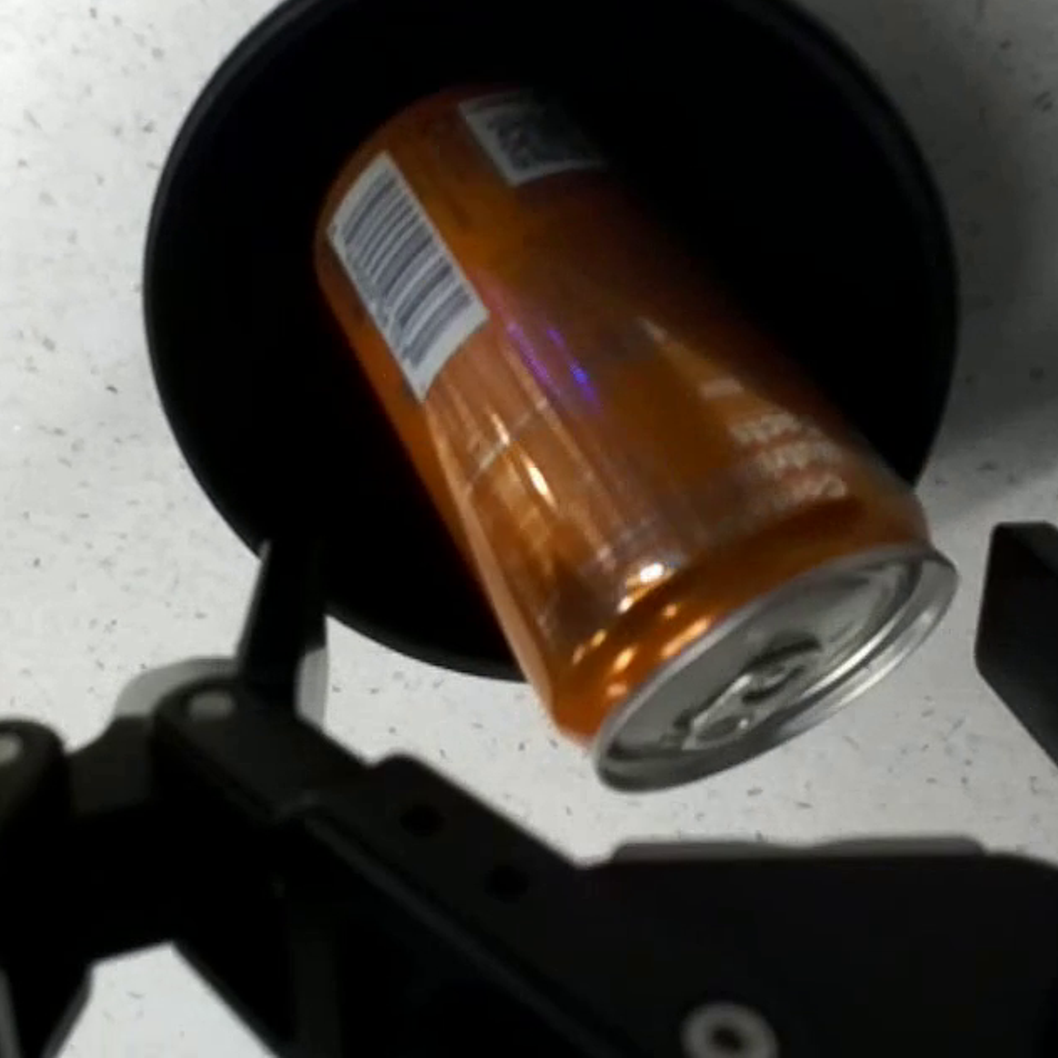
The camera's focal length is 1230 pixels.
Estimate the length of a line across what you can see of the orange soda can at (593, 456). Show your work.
Physical size: about 10.4 cm
Edges: (339, 176), (827, 713)
Size in the image = sqrt((827 - 339)^2 + (713 - 176)^2) = 726 px
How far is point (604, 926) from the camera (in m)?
0.078
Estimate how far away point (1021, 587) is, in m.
0.150
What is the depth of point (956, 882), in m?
0.094
